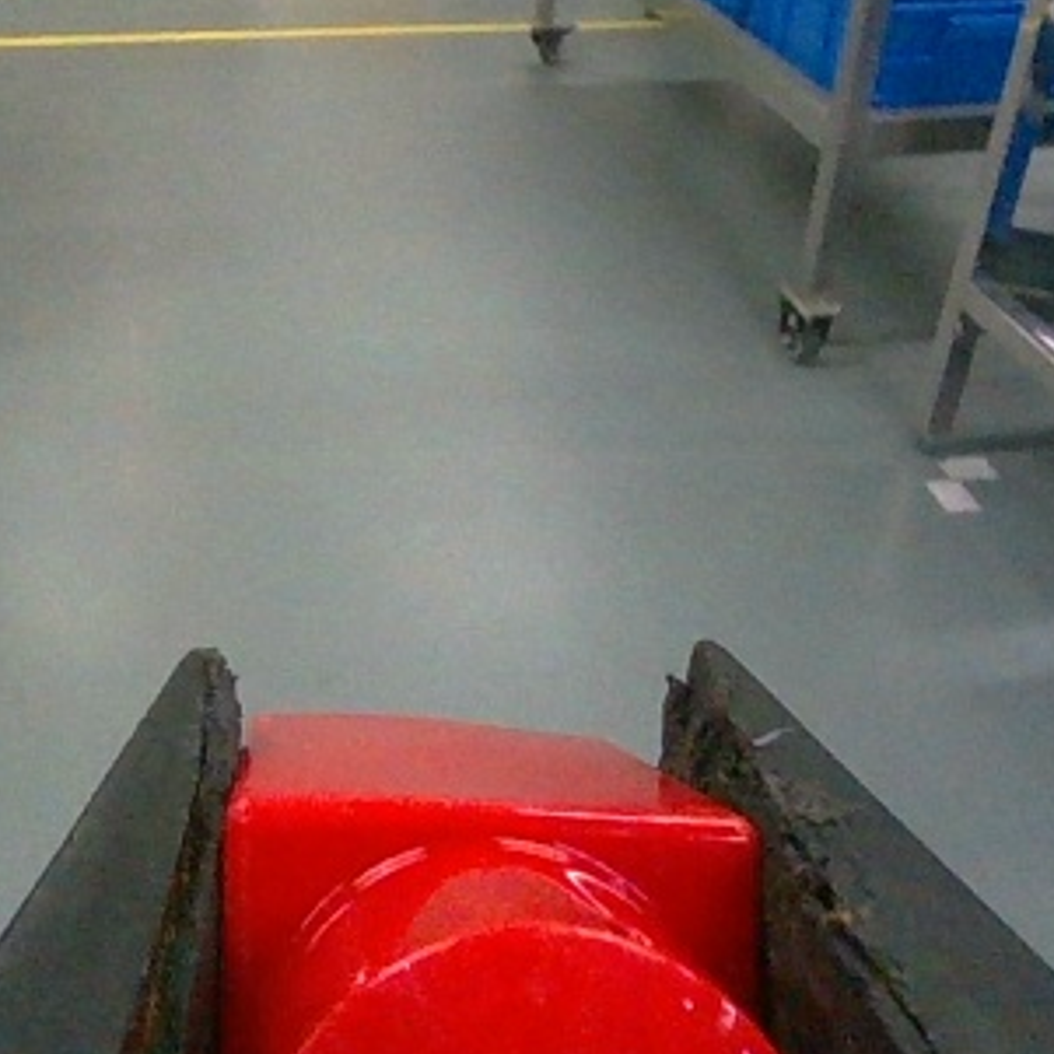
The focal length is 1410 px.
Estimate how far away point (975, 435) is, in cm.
202.7
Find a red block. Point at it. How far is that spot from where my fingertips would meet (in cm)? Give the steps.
Where the fingertips would meet: pixel (445, 705), depth ≈ 10.1 cm
Red block: pixel (495, 915), depth ≈ 6.9 cm
Ahead = object depth - fingertip depth = 6.9 - 10.1 = -3.2 cm
Right of the fingertips ≈ 0.0 cm
Down from the fingertips ≈ 0.3 cm
Distance = √(ahead² + right² + down²) = √((-3.2)² + 0.0² + 0.3²) = 3.2 cm
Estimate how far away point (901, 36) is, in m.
1.98
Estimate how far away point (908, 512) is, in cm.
186.3
